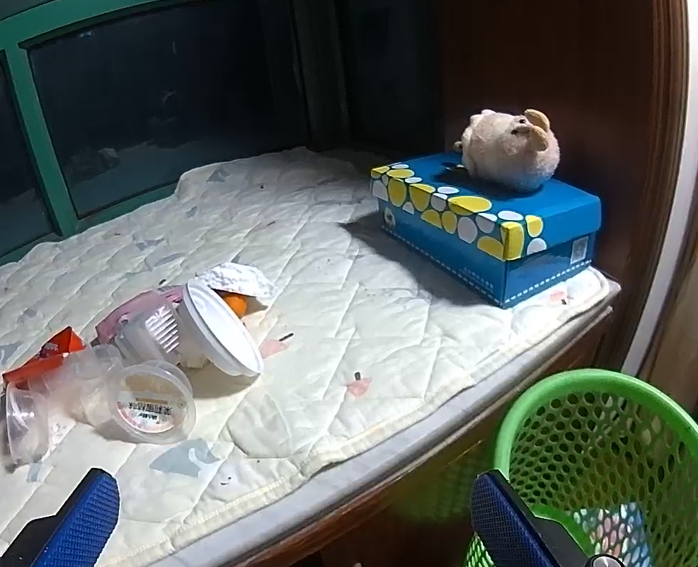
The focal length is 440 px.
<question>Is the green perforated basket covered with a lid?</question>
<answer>No, it is open.</answer>
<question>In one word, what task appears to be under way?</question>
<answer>Tidying</answer>
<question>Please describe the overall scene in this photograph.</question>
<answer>A pale quilted cover with a scattered print lies on a raised surface beside a dark window with a green frame. Clear plastic containers and other discarded-looking items are gathered on the left, while a plush toy rests on a blue box with yellow and white spots on the right. A green perforated basket stands at the lower right, and two blue gripper fingers are visible along the bottom edge.</answer>
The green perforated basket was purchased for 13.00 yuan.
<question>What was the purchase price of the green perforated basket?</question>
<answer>13.00 yuan</answer>
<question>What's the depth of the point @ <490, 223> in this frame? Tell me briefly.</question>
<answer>Maybe 36.4 centimetres.</answer>
